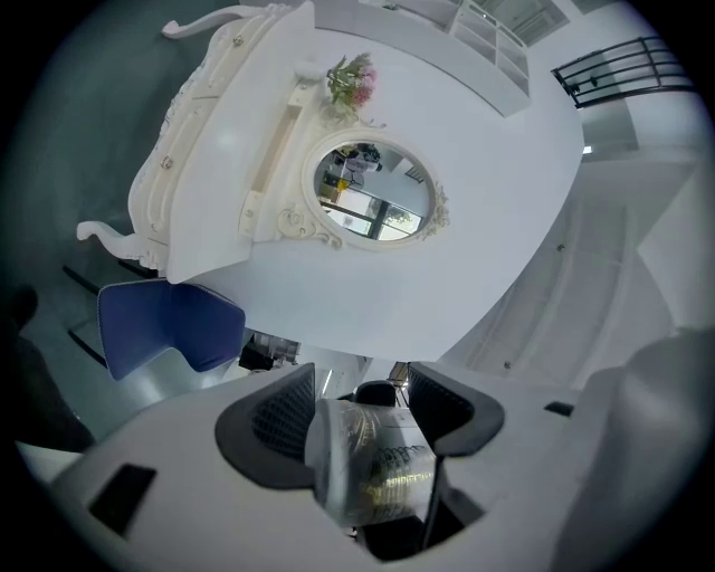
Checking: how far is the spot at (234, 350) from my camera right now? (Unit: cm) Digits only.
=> 69.5
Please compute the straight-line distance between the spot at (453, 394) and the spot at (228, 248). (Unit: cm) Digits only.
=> 69.2
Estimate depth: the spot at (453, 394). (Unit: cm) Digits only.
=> 5.3
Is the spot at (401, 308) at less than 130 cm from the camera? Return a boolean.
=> True
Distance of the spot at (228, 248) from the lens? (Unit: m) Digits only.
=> 0.505
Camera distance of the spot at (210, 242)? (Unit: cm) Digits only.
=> 39.9
